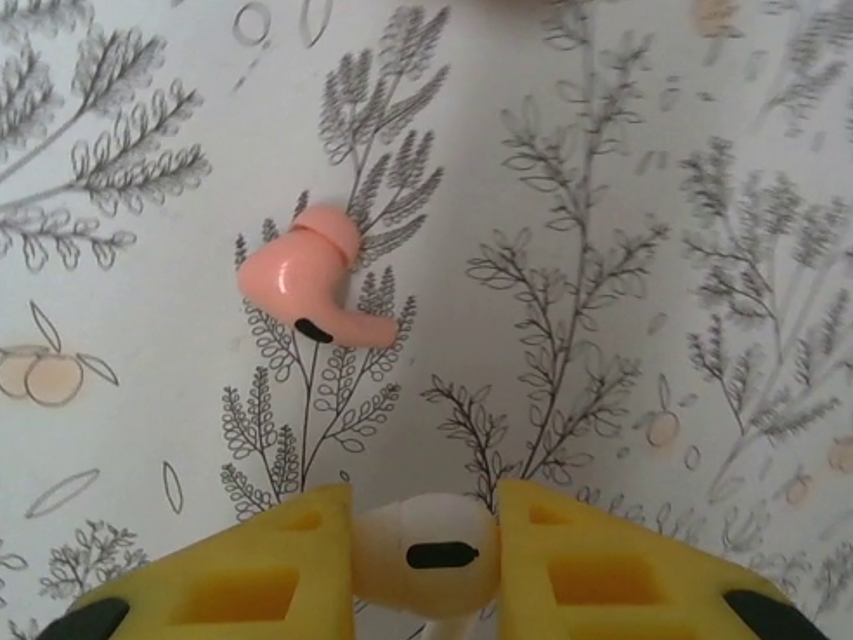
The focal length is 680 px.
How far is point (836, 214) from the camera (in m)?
0.167
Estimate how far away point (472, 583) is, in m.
0.083
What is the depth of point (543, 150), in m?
0.136
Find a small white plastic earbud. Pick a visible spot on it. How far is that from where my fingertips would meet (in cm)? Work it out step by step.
Where the fingertips would meet: pixel (422, 519), depth ~ 9.3 cm
Small white plastic earbud: pixel (427, 552), depth ~ 8.2 cm
Forward = object depth - fingertip depth = 8.2 - 9.3 = -1.1 cm
Right of the fingertips ~ 0.0 cm
Down from the fingertips ~ 0.0 cm
Total distance = sqrt(forward**2 + right**2 + down**2) = sqrt((-1.1)**2 + 0.0**2 + 0.0**2) = 1.1 cm
